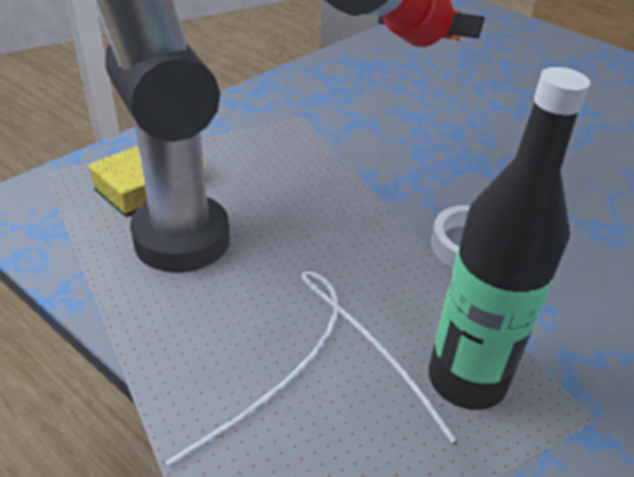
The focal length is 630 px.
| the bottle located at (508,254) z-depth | 0.43 metres |
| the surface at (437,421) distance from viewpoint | 0.54 metres |
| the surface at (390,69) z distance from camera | 1.06 metres |
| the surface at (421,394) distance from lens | 0.56 metres |
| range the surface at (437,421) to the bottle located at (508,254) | 0.18 metres |
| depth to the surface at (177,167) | 0.61 metres |
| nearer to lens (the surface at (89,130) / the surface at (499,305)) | the surface at (499,305) |
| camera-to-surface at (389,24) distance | 0.64 metres |
